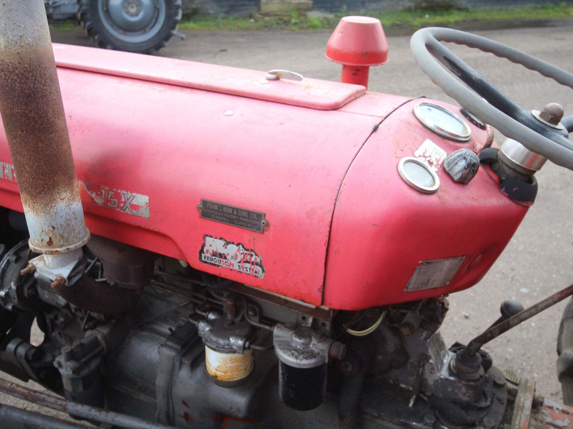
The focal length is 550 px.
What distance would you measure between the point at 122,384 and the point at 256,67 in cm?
480

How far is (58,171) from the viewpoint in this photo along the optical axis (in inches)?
47.7

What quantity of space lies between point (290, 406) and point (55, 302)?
0.83 meters

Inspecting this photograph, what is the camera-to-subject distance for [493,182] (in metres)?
1.30

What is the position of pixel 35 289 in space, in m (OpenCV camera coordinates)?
(-0.81, 0.24, 1.74)

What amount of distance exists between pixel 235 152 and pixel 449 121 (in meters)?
0.57

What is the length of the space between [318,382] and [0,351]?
128 cm

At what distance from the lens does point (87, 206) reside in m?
1.40

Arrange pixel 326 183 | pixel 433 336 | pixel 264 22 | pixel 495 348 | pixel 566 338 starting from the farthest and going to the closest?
pixel 264 22, pixel 495 348, pixel 566 338, pixel 433 336, pixel 326 183

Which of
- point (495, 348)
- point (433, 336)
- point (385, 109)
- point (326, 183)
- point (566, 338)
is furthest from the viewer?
point (495, 348)

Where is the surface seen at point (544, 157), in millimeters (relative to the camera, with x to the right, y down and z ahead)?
(562, -124, 1199)

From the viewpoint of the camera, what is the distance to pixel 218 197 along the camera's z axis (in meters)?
1.24

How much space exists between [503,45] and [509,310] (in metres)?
0.77

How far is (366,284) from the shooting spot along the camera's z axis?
3.84ft

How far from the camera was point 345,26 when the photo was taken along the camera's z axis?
1865mm

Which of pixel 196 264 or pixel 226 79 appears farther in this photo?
pixel 226 79

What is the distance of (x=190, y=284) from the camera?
1656 mm

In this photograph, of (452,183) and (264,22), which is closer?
(452,183)

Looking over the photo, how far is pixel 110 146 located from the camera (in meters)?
1.37

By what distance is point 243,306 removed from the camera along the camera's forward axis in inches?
60.1

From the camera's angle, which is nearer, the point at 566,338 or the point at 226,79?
the point at 226,79

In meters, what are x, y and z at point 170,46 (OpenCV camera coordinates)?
(-1.52, -2.19, 7.12)

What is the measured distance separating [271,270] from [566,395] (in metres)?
1.50
